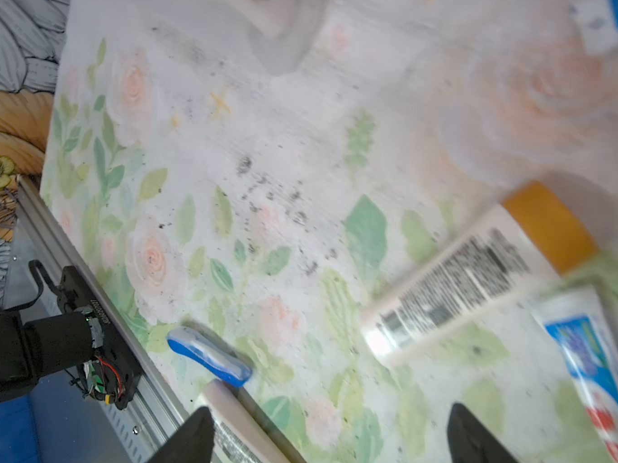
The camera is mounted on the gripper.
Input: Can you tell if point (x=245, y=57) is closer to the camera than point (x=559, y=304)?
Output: No
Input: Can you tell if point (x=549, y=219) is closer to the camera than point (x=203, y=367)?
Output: Yes
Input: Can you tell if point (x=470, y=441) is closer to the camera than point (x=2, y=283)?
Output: Yes
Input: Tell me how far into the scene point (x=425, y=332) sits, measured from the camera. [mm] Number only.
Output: 173
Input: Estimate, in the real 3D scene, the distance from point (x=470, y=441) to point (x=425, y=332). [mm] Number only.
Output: 102
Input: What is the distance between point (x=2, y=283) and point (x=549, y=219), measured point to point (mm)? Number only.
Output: 821
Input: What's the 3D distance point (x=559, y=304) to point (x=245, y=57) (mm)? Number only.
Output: 269
